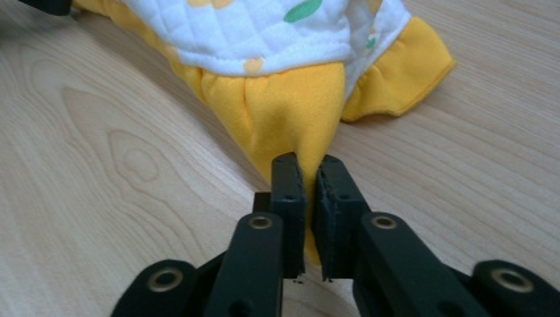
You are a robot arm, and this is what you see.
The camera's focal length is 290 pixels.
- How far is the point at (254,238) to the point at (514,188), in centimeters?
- 12.1 centimeters.
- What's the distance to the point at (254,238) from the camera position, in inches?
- 2.5 inches.
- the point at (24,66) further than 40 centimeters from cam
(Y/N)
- N.
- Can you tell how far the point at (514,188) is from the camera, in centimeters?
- 12.2 centimeters.
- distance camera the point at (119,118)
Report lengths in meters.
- 0.163 meters.
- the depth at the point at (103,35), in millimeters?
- 206 millimeters.
